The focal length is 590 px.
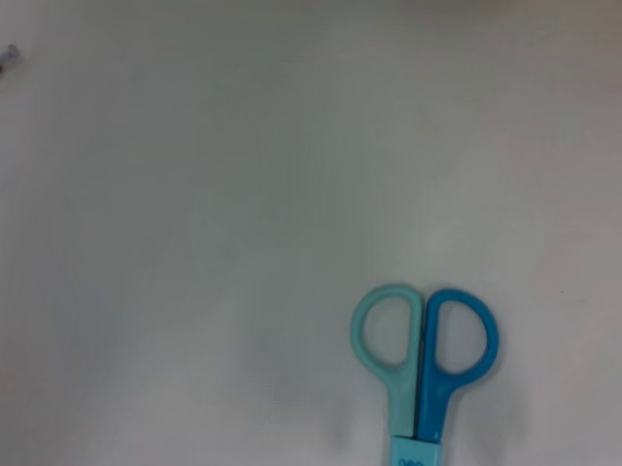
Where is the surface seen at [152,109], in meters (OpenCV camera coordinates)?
(-0.069, -0.052, 0.247)

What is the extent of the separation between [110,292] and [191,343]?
0.135ft

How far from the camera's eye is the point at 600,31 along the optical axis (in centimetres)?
21.4

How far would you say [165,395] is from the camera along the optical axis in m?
0.23

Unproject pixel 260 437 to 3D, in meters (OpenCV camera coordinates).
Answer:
(-0.021, 0.078, 0.226)

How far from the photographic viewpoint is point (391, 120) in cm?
22.7

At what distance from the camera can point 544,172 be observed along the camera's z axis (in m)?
0.21

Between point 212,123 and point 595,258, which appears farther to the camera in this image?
point 212,123

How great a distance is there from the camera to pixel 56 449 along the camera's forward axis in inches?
9.50

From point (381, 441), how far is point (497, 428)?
0.04m

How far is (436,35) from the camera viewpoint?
0.23 m

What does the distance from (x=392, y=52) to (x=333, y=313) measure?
0.10 meters

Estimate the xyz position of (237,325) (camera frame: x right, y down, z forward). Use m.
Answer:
(-0.031, 0.036, 0.231)

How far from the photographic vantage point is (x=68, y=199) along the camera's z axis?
9.87 inches

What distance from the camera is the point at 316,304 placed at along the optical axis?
0.23 metres

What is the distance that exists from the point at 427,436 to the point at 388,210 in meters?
0.08

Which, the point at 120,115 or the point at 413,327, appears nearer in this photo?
the point at 413,327

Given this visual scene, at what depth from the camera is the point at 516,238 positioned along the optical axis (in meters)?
0.21

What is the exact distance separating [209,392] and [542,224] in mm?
141

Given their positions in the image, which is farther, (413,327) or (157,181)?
(157,181)

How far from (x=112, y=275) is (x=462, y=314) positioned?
141 mm
